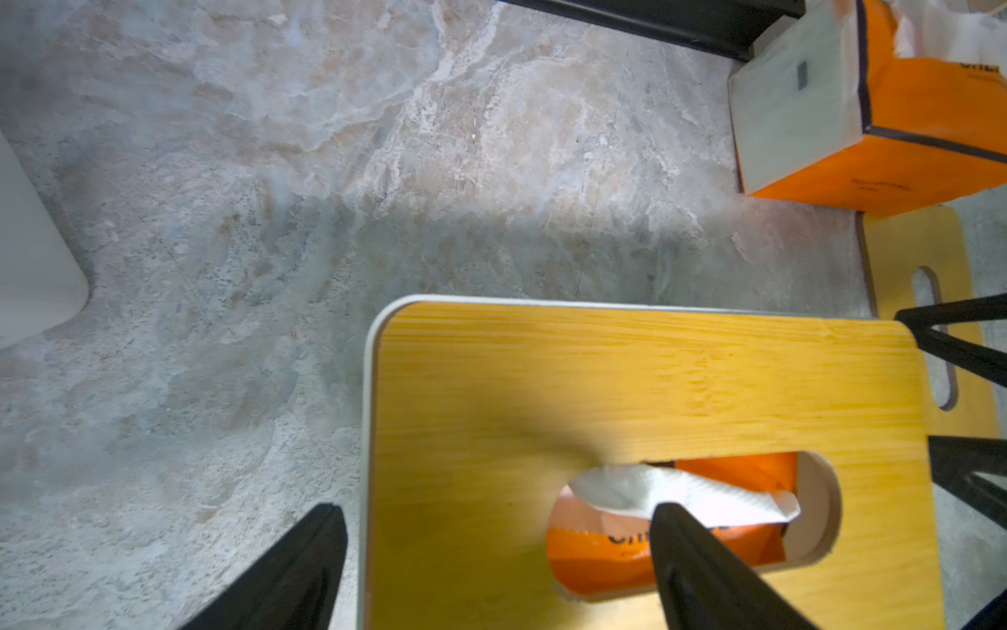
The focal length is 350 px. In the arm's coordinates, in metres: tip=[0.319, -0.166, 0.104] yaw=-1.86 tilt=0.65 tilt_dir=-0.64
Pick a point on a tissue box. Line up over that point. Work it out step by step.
Tissue box: at (865, 129)
Going straight down, the gripper lands at: (490, 508)
Error right in the picture ≈ 0.207 m
Error up in the picture ≈ 0.154 m
Picture right, in the arm's axes = (cos(yaw), sin(yaw)) = (cos(-1.86), sin(-1.86)) = (-0.285, -0.958)
Picture up, in the arm's axes = (-sin(yaw), cos(yaw)) = (0.958, -0.285)
Move = error right × picture right + error up × picture up = 0.207 × (-0.285, -0.958) + 0.154 × (0.958, -0.285) = (0.089, -0.242) m
New position = tip + move = (0.319, -0.166) + (0.089, -0.242) = (0.408, -0.408) m
Length of the move = √(0.089² + (-0.242)²) = 0.258 m
Lined up to begin with (within 0.02 m)? 0.258 ≥ 0.02, so no
